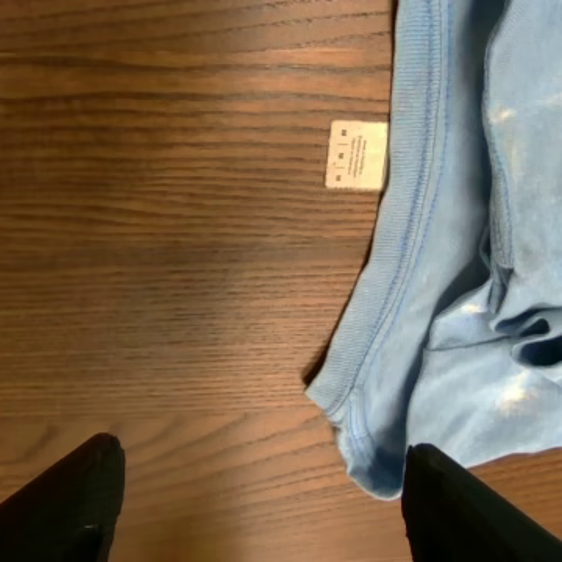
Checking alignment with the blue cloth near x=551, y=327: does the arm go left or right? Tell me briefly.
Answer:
Right, judging by the image.
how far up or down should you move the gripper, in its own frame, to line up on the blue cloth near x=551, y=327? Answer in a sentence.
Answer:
Go 51 mm down.
